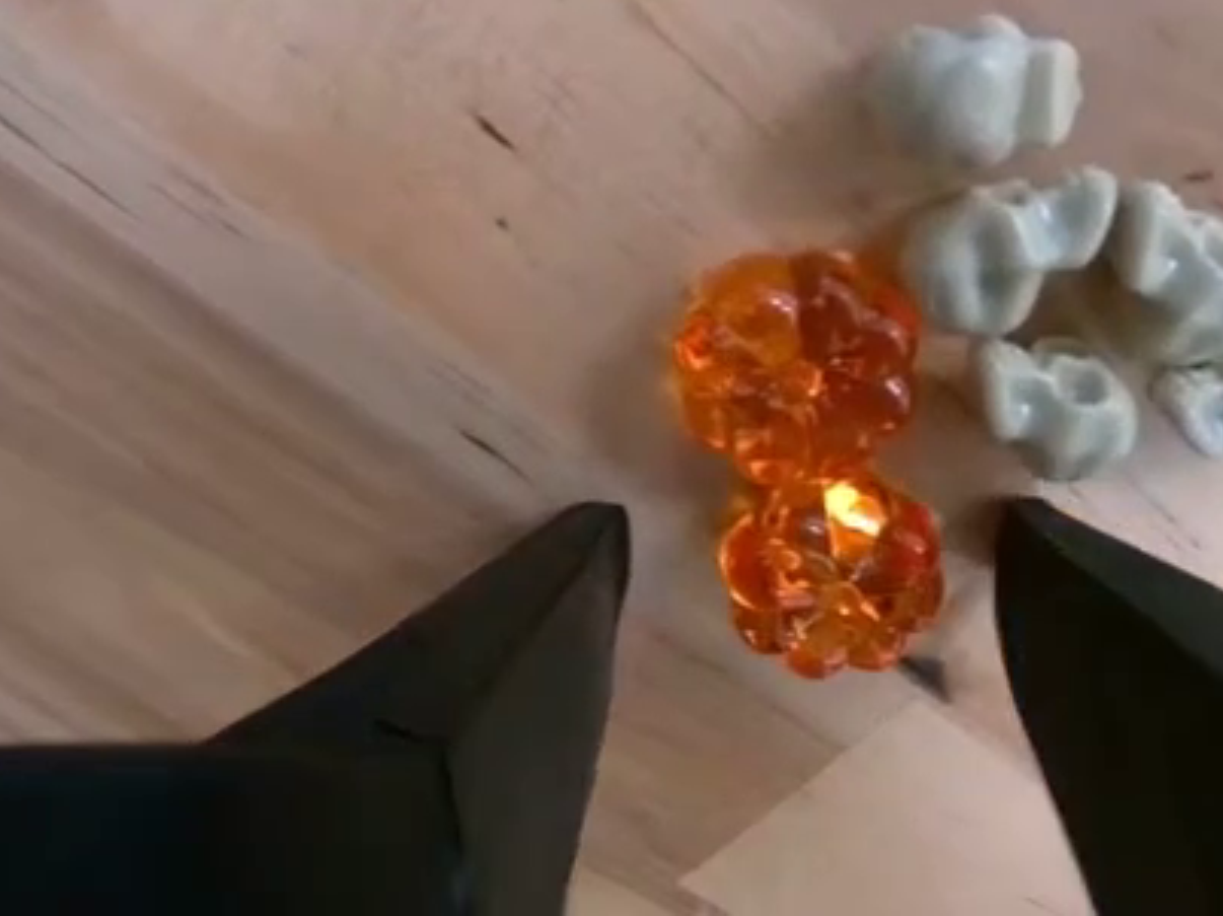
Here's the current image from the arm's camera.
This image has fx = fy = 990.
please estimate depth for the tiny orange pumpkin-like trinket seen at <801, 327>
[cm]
8.8cm
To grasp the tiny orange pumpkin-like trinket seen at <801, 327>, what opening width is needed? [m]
0.022m
